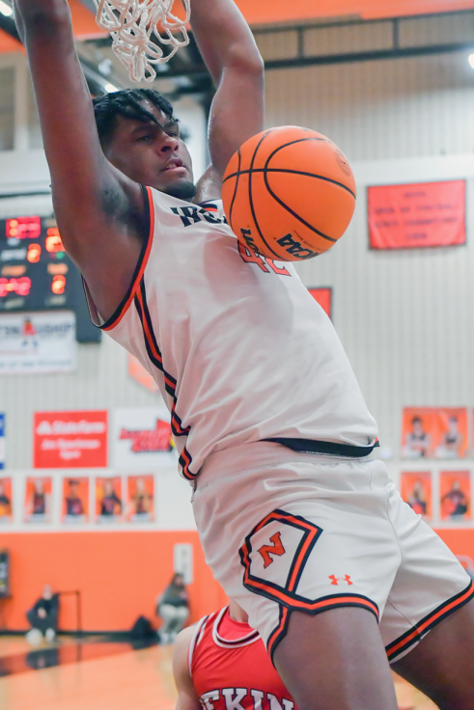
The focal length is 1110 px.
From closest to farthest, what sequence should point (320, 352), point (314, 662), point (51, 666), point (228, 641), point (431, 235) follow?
point (314, 662)
point (320, 352)
point (228, 641)
point (51, 666)
point (431, 235)

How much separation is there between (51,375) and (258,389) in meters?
14.5

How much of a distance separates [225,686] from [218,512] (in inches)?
42.6

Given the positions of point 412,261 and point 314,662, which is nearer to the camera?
point 314,662

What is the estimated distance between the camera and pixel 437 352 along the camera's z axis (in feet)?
49.9

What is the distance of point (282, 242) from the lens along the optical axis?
7.69 feet

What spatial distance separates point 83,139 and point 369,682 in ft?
4.04

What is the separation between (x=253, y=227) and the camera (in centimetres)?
234

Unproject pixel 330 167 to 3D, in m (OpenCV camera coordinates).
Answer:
(0.20, -0.40, 2.34)

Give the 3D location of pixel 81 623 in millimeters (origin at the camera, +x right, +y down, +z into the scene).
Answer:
(-2265, 3918, 16168)

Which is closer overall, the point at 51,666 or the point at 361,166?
the point at 51,666

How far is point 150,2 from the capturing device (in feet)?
11.4

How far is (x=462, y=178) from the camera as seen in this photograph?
50.4ft

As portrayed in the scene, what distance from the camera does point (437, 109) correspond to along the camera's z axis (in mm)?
15689

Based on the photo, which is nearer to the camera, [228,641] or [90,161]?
[90,161]

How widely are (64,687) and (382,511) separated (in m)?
9.58

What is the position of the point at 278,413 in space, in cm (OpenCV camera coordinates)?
(9, 12, 230)

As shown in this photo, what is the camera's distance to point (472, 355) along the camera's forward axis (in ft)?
49.4

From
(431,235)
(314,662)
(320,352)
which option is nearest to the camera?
(314,662)

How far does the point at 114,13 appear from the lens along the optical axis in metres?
3.62

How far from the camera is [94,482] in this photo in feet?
53.4

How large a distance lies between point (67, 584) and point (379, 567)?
574 inches

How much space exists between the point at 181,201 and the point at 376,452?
75 cm
